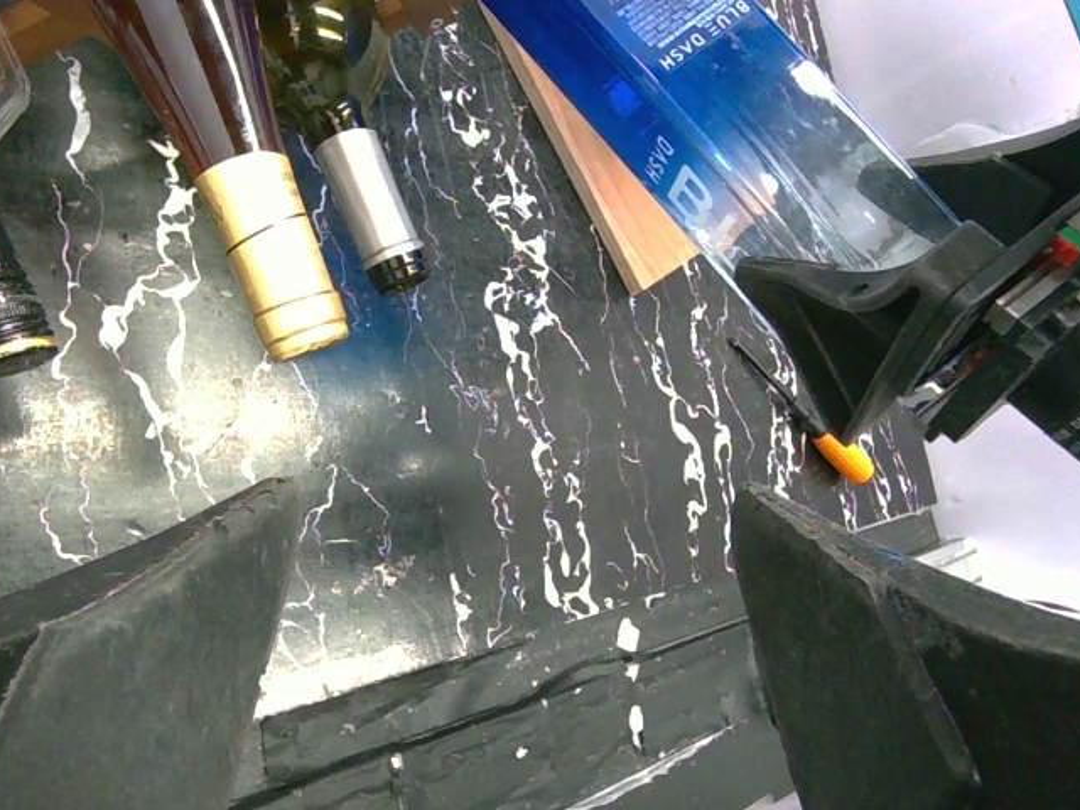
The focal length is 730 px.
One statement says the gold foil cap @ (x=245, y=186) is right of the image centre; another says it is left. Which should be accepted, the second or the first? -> the second
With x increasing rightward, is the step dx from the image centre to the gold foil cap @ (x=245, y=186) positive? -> no
